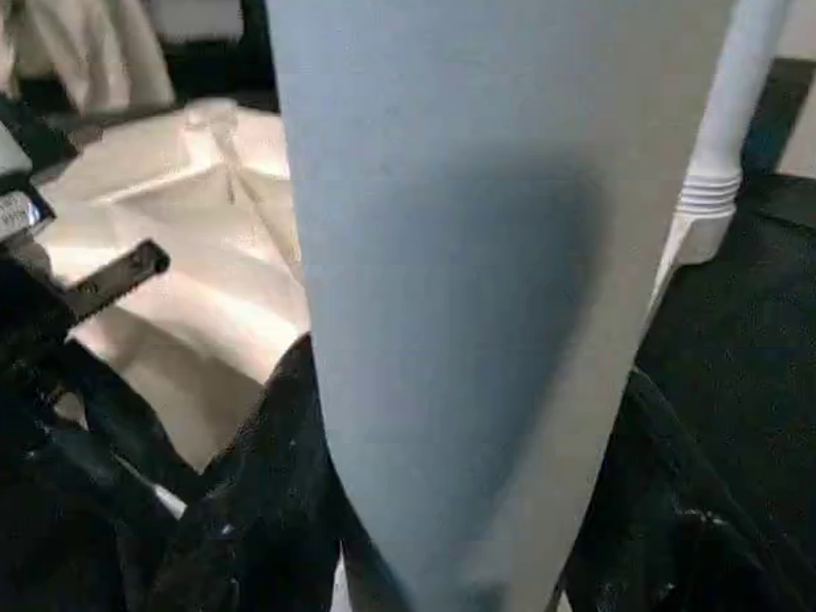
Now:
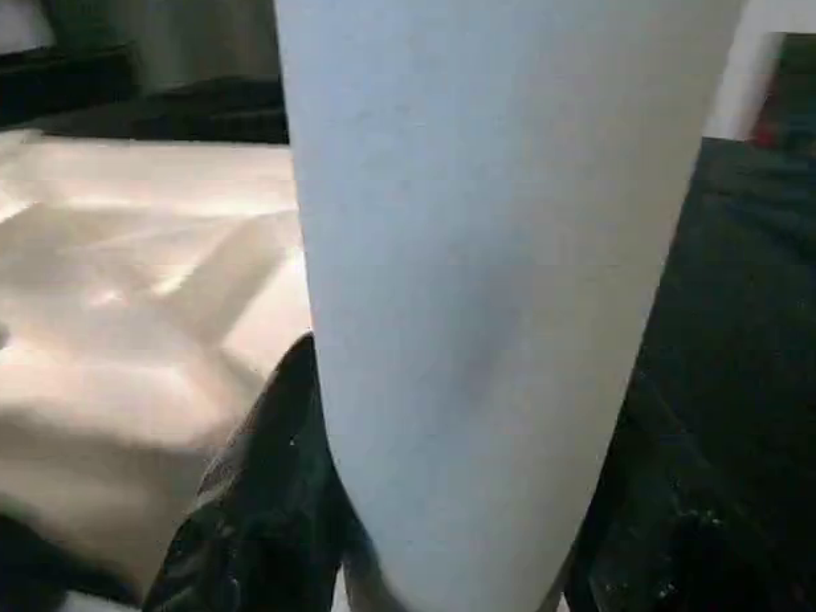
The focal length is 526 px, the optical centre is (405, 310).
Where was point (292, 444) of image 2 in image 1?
on the gripper
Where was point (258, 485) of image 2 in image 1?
on the gripper
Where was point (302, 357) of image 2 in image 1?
on the gripper
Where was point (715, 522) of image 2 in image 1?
on the gripper
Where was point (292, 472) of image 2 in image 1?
on the gripper
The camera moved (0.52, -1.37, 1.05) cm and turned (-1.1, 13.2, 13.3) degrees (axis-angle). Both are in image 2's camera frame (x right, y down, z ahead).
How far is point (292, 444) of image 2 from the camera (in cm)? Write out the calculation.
In image 1: it moves with the camera, so can't triangulate
Depth by eye ≈ 6.6 cm
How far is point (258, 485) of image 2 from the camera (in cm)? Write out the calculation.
In image 1: it moves with the camera, so can't triangulate
Depth by eye ≈ 6.0 cm
